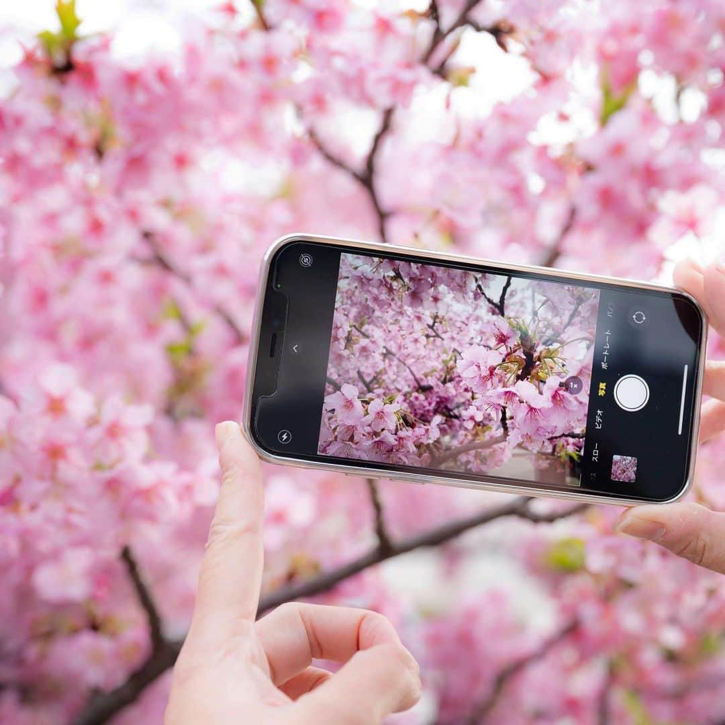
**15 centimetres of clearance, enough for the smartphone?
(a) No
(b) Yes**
b

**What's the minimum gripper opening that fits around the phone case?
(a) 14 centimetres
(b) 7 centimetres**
b

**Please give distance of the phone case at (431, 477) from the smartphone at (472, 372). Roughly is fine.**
4 centimetres.

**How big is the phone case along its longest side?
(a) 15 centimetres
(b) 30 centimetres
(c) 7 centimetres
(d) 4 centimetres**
a

